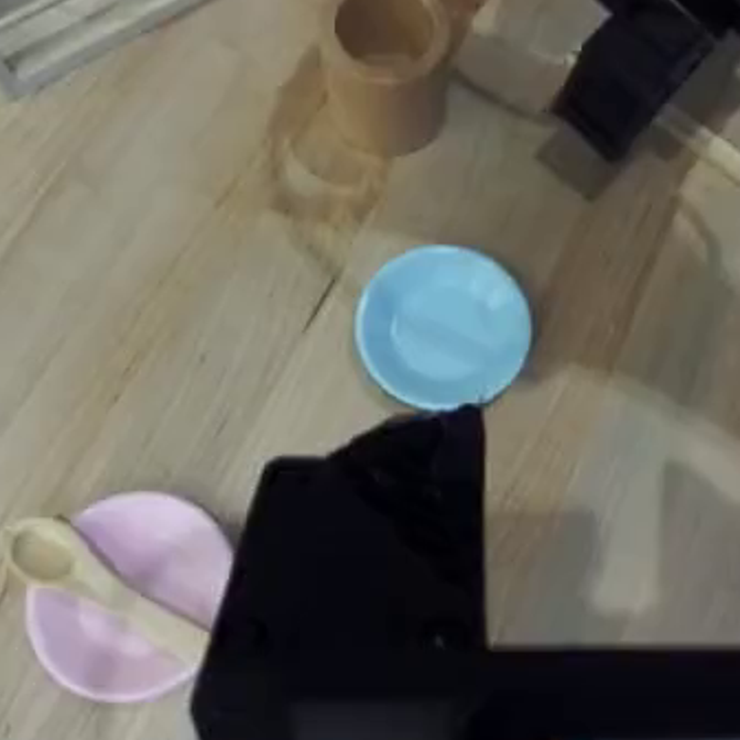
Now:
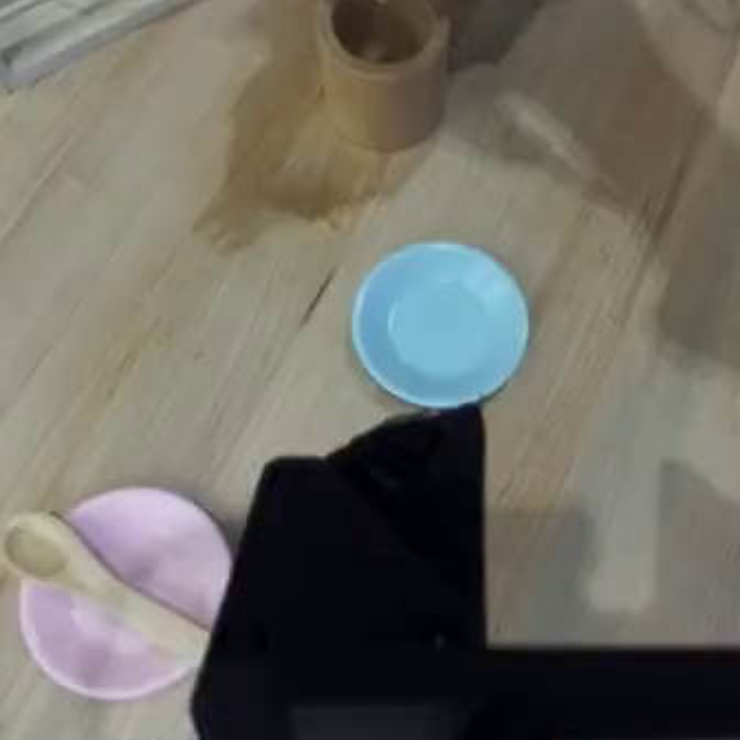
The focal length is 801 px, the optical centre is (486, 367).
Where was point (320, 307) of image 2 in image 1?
[323, 311]
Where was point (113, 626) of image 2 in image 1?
[119, 629]
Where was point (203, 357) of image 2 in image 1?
[207, 362]
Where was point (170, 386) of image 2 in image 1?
[175, 390]
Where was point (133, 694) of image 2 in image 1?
[138, 697]
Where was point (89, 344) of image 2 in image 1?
[94, 349]
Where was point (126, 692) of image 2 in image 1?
[132, 695]
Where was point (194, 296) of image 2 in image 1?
[199, 300]
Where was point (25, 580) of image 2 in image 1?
[31, 584]
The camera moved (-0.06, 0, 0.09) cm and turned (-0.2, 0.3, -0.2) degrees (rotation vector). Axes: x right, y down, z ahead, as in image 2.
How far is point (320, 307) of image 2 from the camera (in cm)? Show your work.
Same point in image 1: (323, 311)
Lens distortion: small
Without the rotation = (323, 311) rotated by (0.2, -0.3, 0.2) degrees = (319, 308)
Parallax in x = 319 - 320 = -1 px, too small to triangulate
Depth ~ 36.8 cm
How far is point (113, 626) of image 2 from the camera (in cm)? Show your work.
Same point in image 1: (119, 629)
Lens distortion: small
Without the rotation = (119, 629) rotated by (0.2, -0.3, 0.2) degrees = (113, 625)
Parallax in y = 625 - 626 = -1 px, too small to triangulate
Depth ~ 31.2 cm
